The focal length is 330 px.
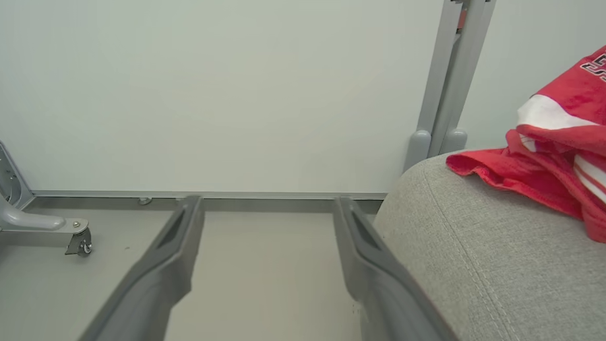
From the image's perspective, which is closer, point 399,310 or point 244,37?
point 399,310

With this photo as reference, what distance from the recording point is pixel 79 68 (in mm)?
593

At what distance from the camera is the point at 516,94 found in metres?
0.655

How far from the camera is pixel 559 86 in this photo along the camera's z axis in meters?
0.327

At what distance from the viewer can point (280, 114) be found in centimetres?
66.4

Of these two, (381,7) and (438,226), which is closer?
(438,226)

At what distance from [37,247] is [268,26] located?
75.8 cm

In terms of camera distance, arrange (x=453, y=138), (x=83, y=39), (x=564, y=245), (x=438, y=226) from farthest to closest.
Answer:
(x=453, y=138)
(x=83, y=39)
(x=438, y=226)
(x=564, y=245)

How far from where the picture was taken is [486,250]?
0.960 feet

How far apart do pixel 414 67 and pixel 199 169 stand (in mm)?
492

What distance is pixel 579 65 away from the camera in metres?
0.323

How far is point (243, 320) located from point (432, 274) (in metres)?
0.394

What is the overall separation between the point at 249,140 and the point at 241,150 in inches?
1.27

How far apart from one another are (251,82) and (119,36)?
0.263m

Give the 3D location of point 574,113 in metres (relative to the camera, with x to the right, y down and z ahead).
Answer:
(0.238, -0.050, 0.313)

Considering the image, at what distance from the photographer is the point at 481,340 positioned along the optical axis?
24.8cm

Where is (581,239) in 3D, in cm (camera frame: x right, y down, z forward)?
(21.9, 5.4, 27.8)

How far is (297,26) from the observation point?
57.5 centimetres

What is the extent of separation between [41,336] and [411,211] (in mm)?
680

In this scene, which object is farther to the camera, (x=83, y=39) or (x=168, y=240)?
(x=83, y=39)

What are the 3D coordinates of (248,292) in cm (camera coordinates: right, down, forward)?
(-10.8, 24.4, 63.0)

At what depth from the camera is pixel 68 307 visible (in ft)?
1.891

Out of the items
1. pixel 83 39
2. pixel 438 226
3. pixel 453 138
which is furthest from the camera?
pixel 453 138
